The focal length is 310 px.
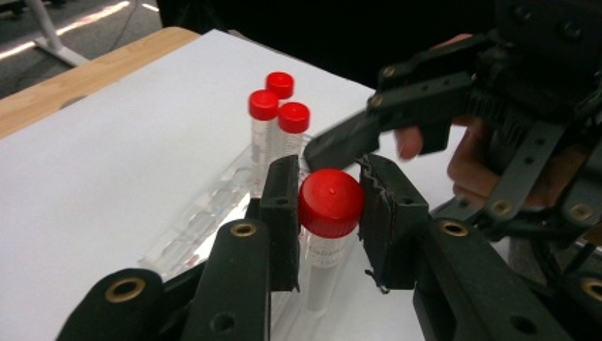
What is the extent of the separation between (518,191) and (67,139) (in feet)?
1.296

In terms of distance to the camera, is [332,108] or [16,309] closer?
[16,309]

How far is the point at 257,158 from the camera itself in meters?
0.240

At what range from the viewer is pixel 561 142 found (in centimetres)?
12.9

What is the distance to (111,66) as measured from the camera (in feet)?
1.506

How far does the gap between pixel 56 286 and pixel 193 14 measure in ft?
4.635

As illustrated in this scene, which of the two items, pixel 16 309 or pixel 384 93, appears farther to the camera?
pixel 16 309

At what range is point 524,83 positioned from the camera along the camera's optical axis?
0.439 ft

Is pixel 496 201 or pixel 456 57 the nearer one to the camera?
pixel 496 201

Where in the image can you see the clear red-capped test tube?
(324, 235)

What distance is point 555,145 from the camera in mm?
119

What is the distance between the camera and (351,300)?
0.249 m

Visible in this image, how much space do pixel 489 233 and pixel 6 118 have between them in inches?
19.56

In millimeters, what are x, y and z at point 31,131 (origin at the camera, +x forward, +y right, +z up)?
(329, -289, 43)

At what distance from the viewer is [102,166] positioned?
309 mm

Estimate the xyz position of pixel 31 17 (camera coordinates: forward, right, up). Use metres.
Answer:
(1.648, -1.446, 0.826)

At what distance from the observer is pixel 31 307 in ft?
0.719

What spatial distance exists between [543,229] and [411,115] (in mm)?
73
